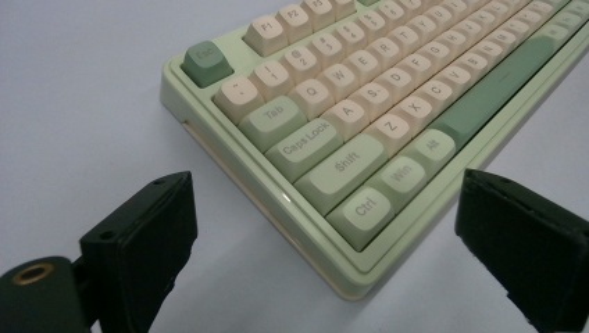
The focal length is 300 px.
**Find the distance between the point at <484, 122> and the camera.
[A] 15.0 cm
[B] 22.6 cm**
A

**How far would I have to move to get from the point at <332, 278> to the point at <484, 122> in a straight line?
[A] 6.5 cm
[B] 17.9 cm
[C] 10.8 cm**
C

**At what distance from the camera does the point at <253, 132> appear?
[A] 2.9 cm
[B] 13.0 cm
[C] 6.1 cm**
B

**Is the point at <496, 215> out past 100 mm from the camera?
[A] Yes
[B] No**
B

